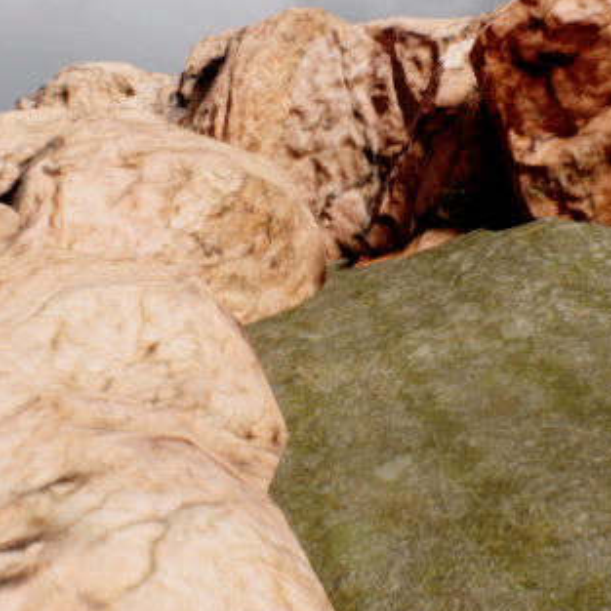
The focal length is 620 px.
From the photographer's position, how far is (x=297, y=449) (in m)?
15.9

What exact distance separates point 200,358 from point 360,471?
4.69 metres

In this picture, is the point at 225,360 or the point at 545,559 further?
the point at 225,360

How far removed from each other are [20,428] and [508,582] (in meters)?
8.42

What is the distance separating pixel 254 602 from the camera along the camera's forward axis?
923 centimetres

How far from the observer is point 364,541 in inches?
470

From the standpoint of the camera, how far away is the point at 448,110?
34.7 m

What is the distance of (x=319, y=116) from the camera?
6031 centimetres

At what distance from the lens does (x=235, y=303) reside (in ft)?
85.3

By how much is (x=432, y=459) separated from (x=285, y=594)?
5.30 m

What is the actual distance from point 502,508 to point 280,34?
62910mm

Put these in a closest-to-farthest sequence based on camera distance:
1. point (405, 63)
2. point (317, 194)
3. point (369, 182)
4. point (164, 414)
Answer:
point (164, 414)
point (405, 63)
point (369, 182)
point (317, 194)

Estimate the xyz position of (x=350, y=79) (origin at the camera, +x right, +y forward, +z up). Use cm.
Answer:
(442, 5820, 2228)

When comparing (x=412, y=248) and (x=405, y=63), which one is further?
(x=405, y=63)

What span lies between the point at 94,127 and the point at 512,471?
2681 centimetres

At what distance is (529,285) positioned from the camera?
2100 centimetres

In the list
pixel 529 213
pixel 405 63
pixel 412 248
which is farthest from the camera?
pixel 405 63

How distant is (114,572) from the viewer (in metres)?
8.91

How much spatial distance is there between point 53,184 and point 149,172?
5107 millimetres

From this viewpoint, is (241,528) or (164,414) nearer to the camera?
(241,528)

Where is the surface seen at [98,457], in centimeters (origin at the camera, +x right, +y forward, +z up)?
(-332, 1086, -233)

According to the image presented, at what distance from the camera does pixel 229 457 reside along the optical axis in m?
14.4

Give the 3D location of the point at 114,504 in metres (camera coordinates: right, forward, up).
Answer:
(-2.73, 9.83, -2.74)
